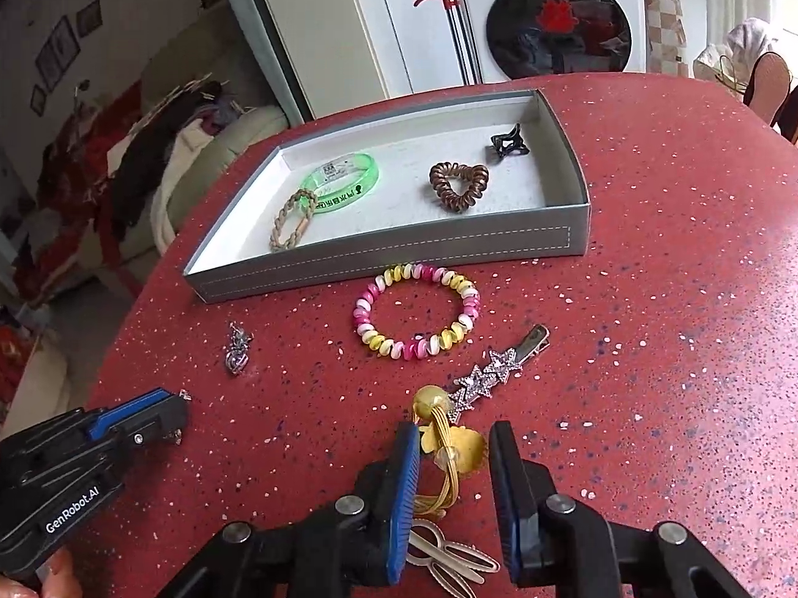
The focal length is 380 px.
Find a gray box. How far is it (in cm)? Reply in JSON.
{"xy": [548, 210], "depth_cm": 18.1}
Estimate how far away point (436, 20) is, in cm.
93.0
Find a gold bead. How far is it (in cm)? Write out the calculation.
Position in the image: (429, 397)
Edge pixels: (413, 410), (447, 394)
Size in the image = √((447 - 413)² + (410 - 394)²) = 38 px
True size ≈ 1.4 cm
Distance from the camera = focal length · true size / size in the image = 380 · 1.4 / 38 = 14.0 cm
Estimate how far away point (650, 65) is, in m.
0.938
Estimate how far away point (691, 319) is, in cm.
16.8
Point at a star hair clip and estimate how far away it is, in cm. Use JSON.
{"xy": [507, 361], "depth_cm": 16.7}
